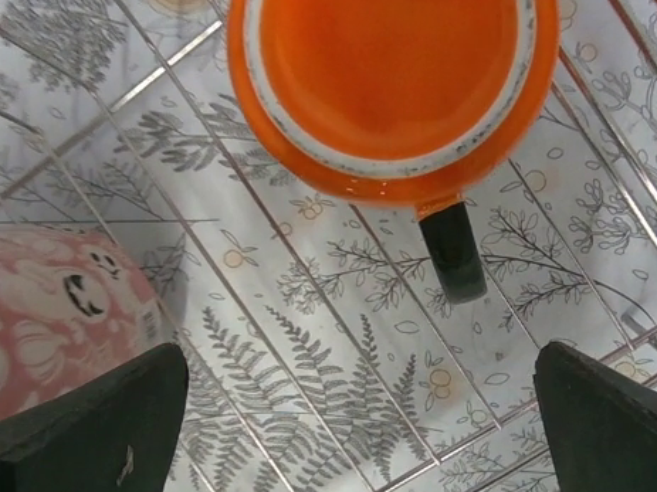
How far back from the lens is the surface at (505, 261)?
About 258mm from the camera.
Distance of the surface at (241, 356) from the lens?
Looks like 282mm.
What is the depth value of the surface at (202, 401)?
That's 287mm.
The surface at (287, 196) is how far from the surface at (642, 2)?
I'd say 164mm.
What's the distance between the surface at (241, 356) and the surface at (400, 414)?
About 77mm apart.
